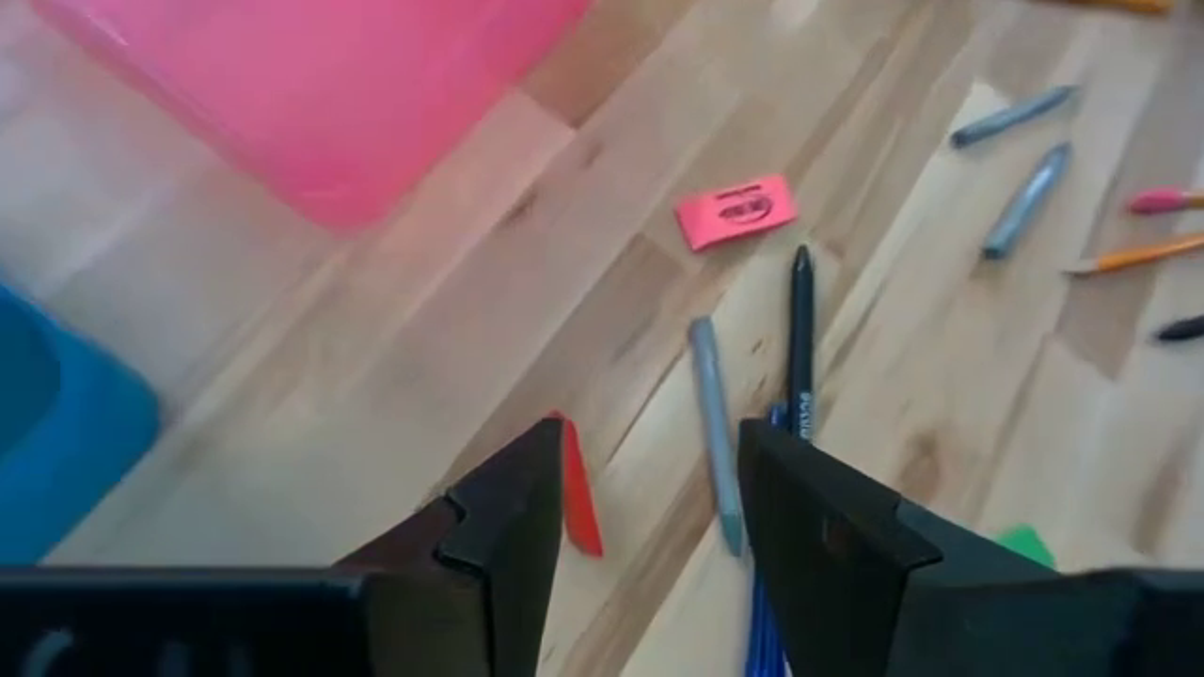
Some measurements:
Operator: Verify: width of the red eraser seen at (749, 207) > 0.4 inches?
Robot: Yes
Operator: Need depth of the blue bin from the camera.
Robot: 5.5 inches
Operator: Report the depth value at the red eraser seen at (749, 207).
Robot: 10.1 inches
